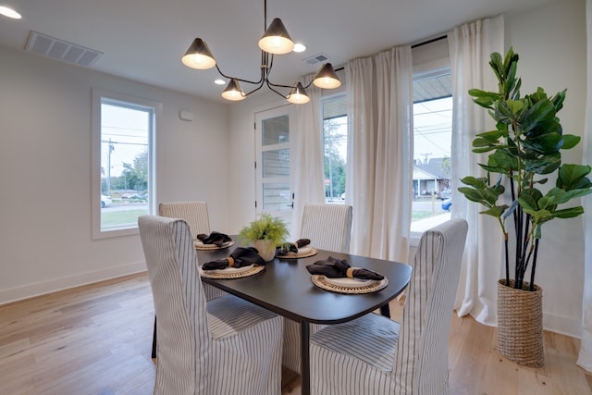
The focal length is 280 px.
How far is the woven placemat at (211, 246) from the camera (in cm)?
213.0
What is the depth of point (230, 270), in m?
1.51
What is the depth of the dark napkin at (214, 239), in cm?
218.4
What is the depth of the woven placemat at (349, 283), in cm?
126.6
